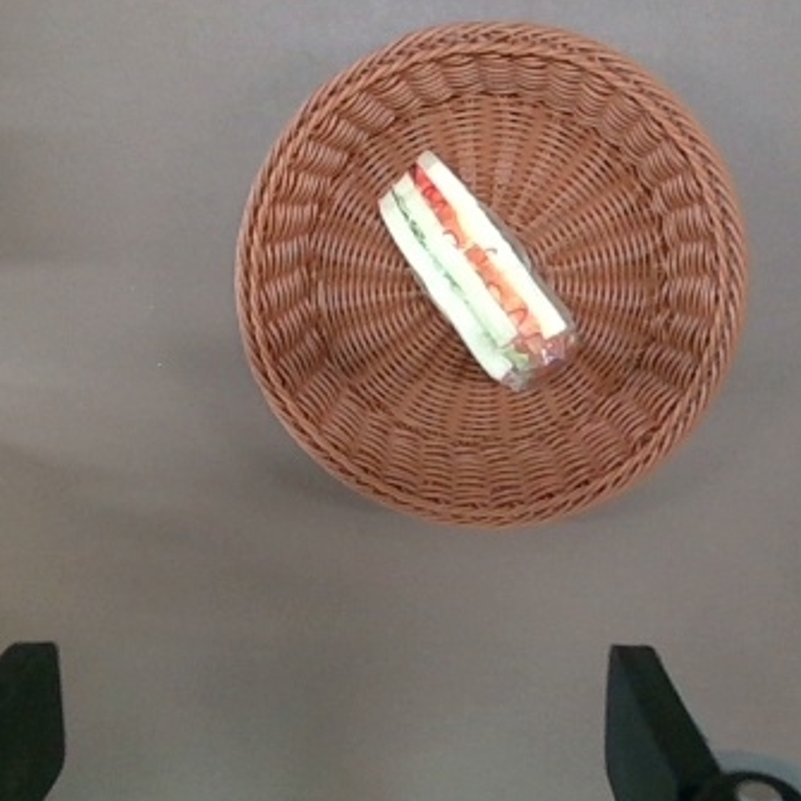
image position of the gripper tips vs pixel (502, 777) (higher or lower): higher
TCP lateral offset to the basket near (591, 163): right by 12.3 cm
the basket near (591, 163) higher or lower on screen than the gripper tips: higher
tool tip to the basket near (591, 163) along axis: 41.2 cm
